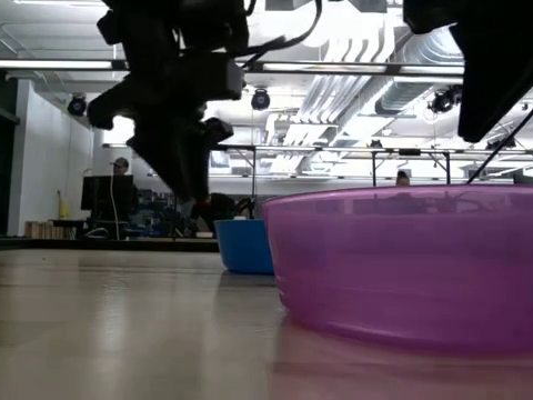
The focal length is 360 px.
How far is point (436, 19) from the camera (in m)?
0.312
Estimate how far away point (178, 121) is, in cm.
33.1
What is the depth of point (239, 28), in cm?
38.3
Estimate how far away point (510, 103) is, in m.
0.284
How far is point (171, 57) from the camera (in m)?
0.357
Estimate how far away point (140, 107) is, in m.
0.325
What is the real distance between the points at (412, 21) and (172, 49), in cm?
22.5
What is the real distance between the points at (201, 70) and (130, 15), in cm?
10.7
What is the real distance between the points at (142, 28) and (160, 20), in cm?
2.2
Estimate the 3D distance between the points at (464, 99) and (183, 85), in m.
0.236
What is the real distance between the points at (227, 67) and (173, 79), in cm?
5.2
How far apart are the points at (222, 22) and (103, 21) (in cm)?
12.4
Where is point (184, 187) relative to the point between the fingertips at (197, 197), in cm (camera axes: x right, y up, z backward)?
-1.0, 0.9, 1.8
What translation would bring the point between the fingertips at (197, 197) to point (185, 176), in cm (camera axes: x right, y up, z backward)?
-0.8, 2.0, 2.0
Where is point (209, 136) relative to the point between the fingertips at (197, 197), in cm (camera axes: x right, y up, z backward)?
1.1, 6.5, -2.0
